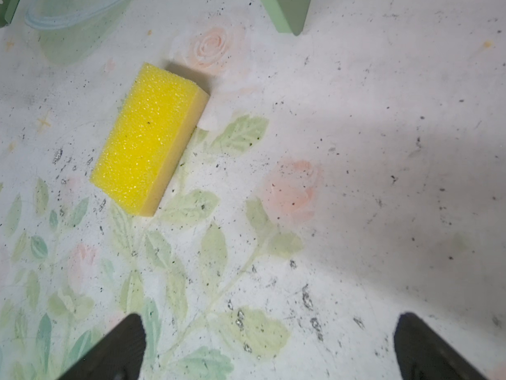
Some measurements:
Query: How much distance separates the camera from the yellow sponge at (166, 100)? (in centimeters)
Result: 23.6
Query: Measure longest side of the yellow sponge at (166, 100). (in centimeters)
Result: 11.4
